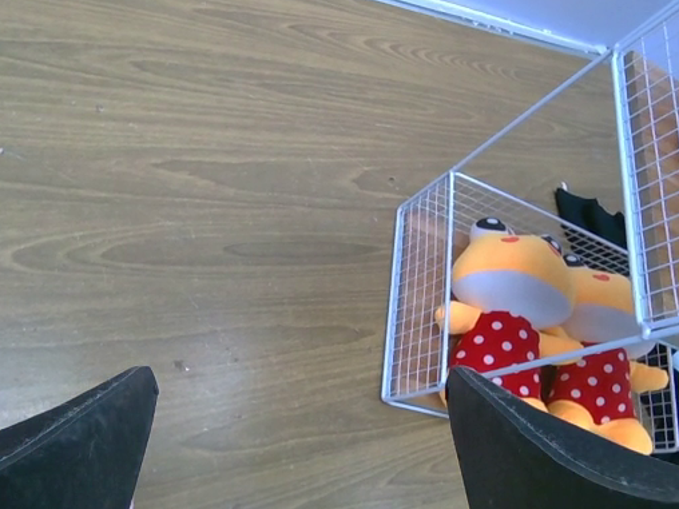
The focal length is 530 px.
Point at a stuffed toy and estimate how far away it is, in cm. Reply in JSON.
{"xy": [511, 282], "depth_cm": 45.4}
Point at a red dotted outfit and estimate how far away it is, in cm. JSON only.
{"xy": [501, 340], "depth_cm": 44.8}
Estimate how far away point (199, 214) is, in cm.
42.7
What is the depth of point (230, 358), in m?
0.41
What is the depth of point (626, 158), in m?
0.29
